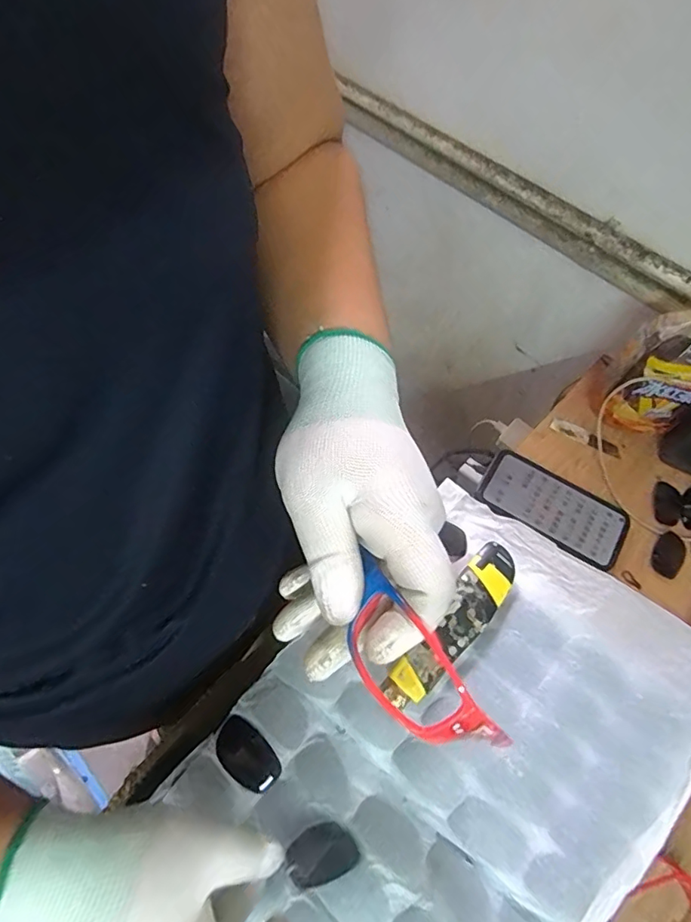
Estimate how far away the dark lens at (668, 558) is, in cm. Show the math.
Endpoints: (678, 535), (658, 575)
True size ≈ 4.8 cm
Size in the image = √((678 - 658)² + (575 - 535)²) = 45 px
Focal length ≈ 520 px
Depth = focal length × true size / size in the image = 520 × 4.8 / 45 = 55.5 cm
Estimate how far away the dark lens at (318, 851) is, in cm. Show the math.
Endpoints: (286, 871), (353, 838)
True size ≈ 5.1 cm
Size in the image = √((353 - 286)² + (871 - 838)²) = 75 px
Depth = focal length × true size / size in the image = 520 × 5.1 / 75 = 35.4 cm
